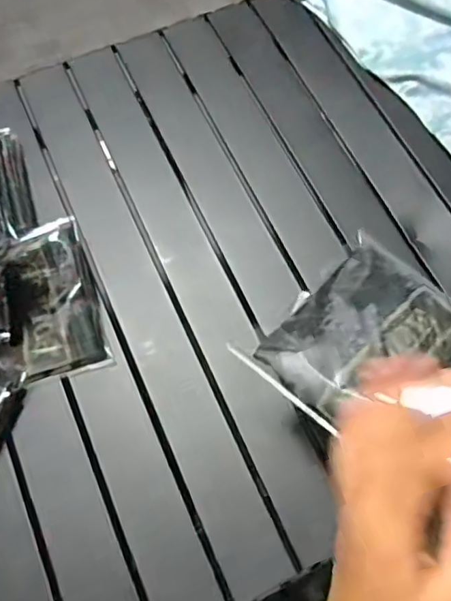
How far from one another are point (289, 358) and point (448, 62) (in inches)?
17.28

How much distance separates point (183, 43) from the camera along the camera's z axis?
2.101 ft

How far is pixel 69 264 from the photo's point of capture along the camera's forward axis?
1.690 ft

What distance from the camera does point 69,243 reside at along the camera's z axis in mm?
516

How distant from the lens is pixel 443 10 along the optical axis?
57.4cm

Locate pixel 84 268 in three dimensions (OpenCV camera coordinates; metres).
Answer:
(-0.127, -0.031, 0.523)

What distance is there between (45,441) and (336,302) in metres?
0.281

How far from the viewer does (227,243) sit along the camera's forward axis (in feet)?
1.783

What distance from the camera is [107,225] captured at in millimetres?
560

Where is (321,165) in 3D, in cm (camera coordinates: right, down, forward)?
(10.6, -14.5, 56.3)

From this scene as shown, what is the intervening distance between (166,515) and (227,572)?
66 millimetres

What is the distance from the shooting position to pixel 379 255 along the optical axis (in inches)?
15.92

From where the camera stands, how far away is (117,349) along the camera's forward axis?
513mm

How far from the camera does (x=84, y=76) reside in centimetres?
63.6

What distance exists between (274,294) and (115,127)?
26.5 centimetres

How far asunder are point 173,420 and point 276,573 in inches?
5.82

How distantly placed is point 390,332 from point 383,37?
0.419 metres

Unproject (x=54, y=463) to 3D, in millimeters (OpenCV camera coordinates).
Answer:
(-140, 136, 481)
